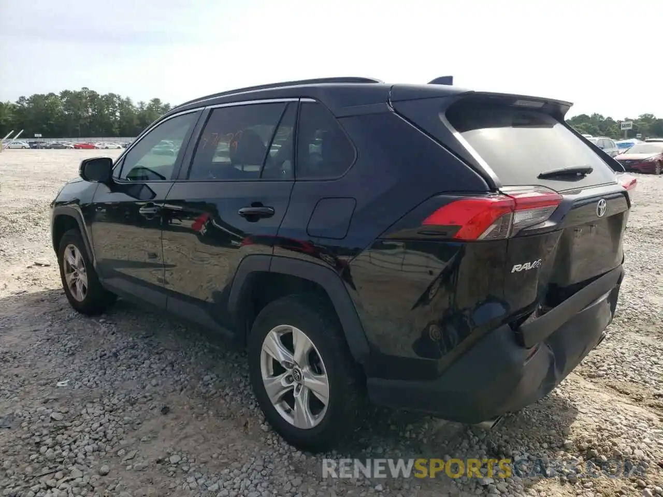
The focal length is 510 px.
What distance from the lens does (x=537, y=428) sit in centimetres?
290

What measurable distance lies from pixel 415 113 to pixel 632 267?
5.19 meters

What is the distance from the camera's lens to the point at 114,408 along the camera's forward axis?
125 inches

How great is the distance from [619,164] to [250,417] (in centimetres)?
276

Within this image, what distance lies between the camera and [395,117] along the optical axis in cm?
237

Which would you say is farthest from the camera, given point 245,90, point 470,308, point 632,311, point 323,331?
point 632,311

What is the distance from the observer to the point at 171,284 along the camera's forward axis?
3.53 m

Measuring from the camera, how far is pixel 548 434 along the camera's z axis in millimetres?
2850

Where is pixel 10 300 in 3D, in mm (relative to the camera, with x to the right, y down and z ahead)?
(-3237, 525, 5188)

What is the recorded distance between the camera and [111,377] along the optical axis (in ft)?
11.7

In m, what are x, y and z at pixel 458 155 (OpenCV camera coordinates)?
(0.54, -0.39, 2.17)

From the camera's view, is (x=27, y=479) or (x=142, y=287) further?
(x=142, y=287)

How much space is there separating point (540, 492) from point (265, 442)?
141 cm

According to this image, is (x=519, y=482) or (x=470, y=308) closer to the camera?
(x=470, y=308)

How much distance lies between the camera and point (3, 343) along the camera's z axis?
4.15 m

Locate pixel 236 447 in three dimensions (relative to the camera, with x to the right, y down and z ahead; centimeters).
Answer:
(-51, 108, 279)

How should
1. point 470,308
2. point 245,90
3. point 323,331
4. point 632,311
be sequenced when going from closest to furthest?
point 470,308
point 323,331
point 245,90
point 632,311

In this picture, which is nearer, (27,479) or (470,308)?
(470,308)

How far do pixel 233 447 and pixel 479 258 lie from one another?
67.4 inches

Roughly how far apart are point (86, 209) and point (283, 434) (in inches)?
110

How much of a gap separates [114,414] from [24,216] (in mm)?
8475

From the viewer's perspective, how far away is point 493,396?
2129mm

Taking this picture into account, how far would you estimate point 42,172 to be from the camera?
21422 mm
